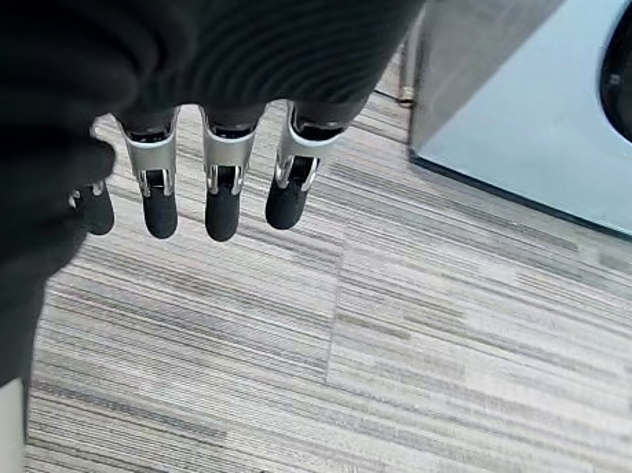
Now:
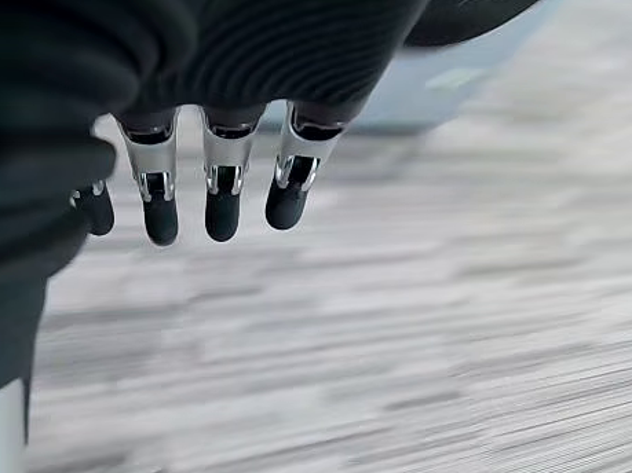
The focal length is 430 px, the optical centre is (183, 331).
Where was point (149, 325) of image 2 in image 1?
[286, 326]
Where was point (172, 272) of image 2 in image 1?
[325, 287]
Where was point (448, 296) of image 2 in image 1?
[611, 426]
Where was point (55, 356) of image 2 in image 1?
[191, 319]
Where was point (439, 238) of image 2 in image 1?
[621, 363]
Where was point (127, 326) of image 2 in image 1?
[265, 319]
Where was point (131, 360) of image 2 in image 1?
[257, 351]
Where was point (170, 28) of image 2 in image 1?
on the gripper
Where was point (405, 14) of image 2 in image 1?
on the gripper
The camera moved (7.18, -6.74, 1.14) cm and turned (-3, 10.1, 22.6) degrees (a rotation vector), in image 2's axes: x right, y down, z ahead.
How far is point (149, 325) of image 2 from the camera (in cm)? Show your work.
Same point in image 1: (286, 326)
Lens distortion: small
With the camera's turn undone = (286, 326) rotated by (3, -10.1, -22.6) degrees = (197, 281)
Shift in x = 197 - 149 = 48 px
Pixels from centre = 197 - 183 = 14 px
Depth = (focal length × move right - pixels from centre × move ahead) / shift = (430 × 7.18 - 14 × 1.14) / 48 = (3087.4 - 15.96) / 48 = 3071.44 / 48 = 64.0 cm
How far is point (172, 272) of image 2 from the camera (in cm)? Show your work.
Same point in image 1: (325, 287)
Lens distortion: small
With the camera's turn undone = (325, 287) rotated by (3, -10.1, -22.6) degrees = (217, 231)
Shift in x = 217 - 172 = 45 px
Pixels from centre = 217 - 183 = 34 px
Depth = (focal length × move right - pixels from centre × move ahead) / shift = (430 × 7.18 - 34 × 1.14) / 45 = (3087.4 - 38.76) / 45 = 3048.64 / 45 = 67.7 cm
